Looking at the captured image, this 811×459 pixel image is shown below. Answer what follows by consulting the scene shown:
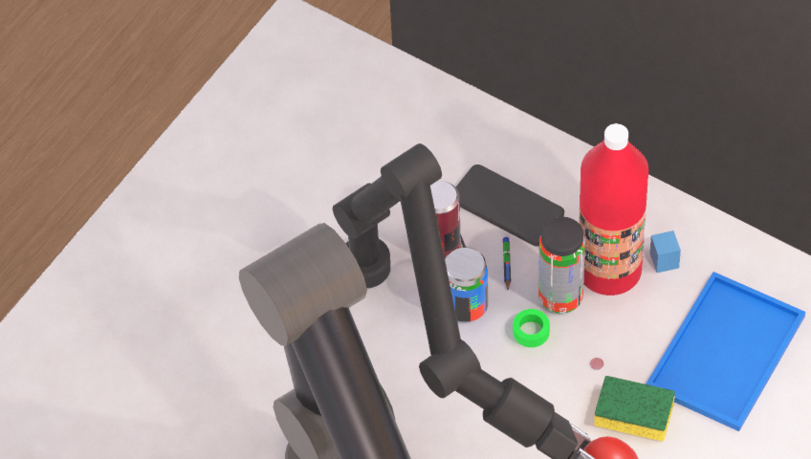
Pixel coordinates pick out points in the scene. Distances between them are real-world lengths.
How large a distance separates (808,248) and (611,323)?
2.186 ft

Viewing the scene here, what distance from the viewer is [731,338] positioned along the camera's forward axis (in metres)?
3.898

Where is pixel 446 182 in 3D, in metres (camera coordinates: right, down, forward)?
(0.054, -0.063, 3.896)

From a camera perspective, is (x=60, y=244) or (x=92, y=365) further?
(x=60, y=244)

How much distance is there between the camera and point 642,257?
3925 millimetres

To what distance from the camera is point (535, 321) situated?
12.870ft

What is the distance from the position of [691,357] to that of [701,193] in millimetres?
703

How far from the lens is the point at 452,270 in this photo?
3853 mm

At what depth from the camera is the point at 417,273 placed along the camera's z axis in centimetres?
360.6

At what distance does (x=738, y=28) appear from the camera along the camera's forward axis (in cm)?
417.1

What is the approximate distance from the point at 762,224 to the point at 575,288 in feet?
2.326

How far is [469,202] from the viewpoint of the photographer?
13.218 feet

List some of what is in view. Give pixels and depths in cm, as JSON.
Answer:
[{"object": "sponge", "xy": [634, 408], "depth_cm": 380.5}]

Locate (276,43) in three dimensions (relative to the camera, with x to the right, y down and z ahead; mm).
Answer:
(-186, -268, 4207)

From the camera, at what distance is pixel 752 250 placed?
3.980 m

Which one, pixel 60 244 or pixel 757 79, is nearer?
pixel 757 79

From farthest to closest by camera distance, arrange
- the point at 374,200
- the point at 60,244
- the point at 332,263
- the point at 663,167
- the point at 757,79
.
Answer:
1. the point at 60,244
2. the point at 663,167
3. the point at 757,79
4. the point at 374,200
5. the point at 332,263

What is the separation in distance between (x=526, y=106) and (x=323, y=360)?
4.089 feet
